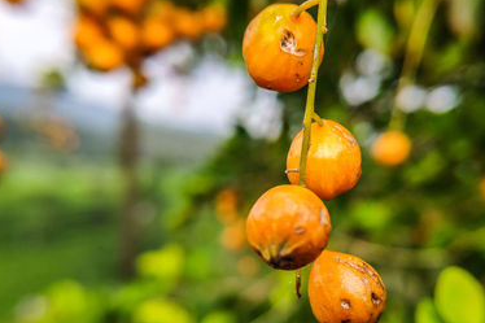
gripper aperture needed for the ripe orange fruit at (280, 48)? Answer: 1.1 centimetres wide.
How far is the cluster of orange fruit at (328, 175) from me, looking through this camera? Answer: It's 5.9 centimetres away.
